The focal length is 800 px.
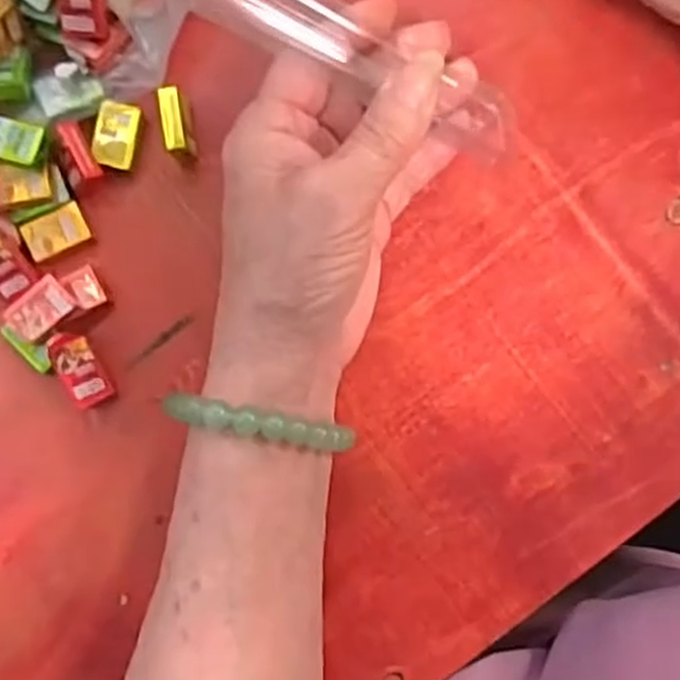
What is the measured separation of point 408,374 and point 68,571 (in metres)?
0.162

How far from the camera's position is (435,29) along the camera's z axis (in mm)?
312

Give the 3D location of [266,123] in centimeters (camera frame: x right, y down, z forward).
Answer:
(-2.5, -7.3, 28.0)

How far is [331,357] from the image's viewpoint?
0.288 m

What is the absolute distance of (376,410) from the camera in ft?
1.084

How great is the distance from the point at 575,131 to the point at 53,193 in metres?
0.214

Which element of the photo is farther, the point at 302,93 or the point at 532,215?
the point at 532,215

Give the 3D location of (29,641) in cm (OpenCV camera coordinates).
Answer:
(-12.7, 12.4, 33.0)

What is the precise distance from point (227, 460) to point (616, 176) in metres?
0.195

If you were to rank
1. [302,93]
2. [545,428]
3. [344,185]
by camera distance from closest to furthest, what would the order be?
1. [344,185]
2. [302,93]
3. [545,428]

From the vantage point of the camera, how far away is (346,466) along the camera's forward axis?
12.99 inches

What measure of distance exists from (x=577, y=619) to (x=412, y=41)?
25.2 cm

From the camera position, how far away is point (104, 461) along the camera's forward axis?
1.108 feet

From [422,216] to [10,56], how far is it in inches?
6.93

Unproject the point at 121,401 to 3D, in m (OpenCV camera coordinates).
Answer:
(-0.091, 0.026, 0.339)

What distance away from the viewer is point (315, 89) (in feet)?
0.974

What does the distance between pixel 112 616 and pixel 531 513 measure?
0.588 feet

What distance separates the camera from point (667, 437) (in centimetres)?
31.9

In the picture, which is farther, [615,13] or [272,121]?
[615,13]

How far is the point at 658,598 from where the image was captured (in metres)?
0.336

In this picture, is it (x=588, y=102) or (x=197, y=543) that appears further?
(x=588, y=102)

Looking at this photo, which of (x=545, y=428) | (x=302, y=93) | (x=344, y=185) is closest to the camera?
(x=344, y=185)

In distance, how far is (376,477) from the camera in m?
0.328
